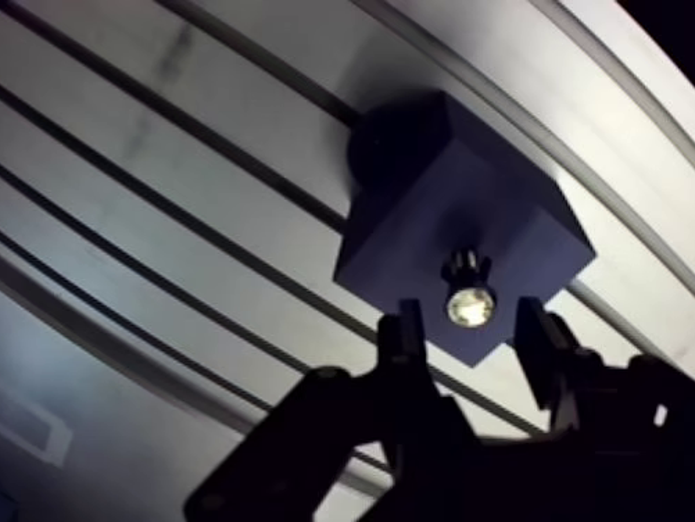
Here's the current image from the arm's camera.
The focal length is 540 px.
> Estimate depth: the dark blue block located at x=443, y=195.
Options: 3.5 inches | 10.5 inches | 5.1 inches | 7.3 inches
7.3 inches
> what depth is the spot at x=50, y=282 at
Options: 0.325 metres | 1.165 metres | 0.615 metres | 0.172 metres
0.325 metres
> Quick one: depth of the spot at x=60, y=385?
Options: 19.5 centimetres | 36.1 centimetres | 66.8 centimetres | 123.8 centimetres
36.1 centimetres
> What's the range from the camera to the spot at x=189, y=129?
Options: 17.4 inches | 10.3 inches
10.3 inches
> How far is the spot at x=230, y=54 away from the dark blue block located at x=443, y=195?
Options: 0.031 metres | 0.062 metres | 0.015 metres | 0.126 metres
0.126 metres
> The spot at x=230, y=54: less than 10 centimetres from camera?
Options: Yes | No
No
